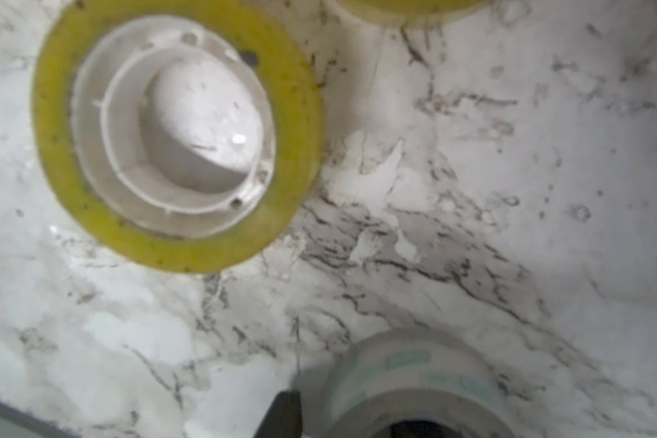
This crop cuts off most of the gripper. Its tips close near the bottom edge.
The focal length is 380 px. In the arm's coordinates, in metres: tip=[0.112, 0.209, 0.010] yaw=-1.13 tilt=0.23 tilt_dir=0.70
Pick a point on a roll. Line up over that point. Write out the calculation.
Roll: at (176, 105)
Spot straight below the gripper: (350, 419)
Gap right in the picture ~ -0.037 m
Gap up in the picture ~ 0.071 m
Picture right, in the arm's axes = (cos(yaw), sin(yaw)) = (cos(-1.13), sin(-1.13)) = (0.427, -0.904)
Picture up, in the arm's axes = (-sin(yaw), cos(yaw)) = (0.904, 0.427)
Move = gap right * picture right + gap up * picture up = -0.037 * (0.427, -0.904) + 0.071 * (0.904, 0.427) = (0.048, 0.064) m
New position = tip + move = (0.112, 0.209) + (0.048, 0.064) = (0.160, 0.273) m
Length of the move = sqrt(0.048**2 + 0.064**2) = 0.080 m
Lined up to begin with (within 0.02 m)? 0.080 >= 0.02, so no
